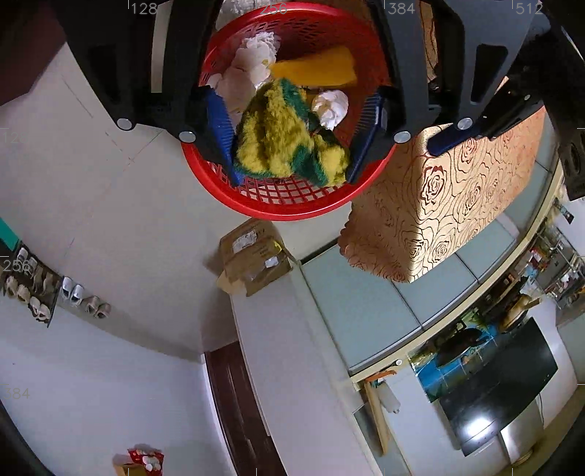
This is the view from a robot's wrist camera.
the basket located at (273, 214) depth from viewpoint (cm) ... 22
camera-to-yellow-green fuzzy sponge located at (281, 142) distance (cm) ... 9
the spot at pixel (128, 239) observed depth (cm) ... 88
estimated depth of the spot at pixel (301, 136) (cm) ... 10
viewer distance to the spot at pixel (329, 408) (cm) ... 59
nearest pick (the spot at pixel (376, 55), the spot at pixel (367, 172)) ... spot at pixel (376, 55)
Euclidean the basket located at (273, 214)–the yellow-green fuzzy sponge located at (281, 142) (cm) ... 13
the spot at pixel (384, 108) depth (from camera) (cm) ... 7
